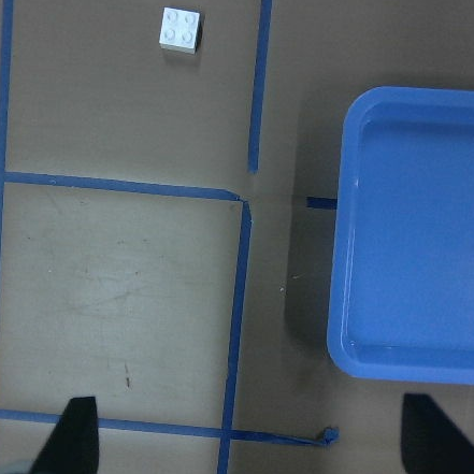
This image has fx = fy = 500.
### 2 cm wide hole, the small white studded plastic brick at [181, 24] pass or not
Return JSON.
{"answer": false}

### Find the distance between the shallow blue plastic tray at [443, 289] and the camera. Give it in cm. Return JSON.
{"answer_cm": 43.1}

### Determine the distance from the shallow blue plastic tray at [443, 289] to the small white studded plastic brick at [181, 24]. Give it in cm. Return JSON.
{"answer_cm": 31.6}

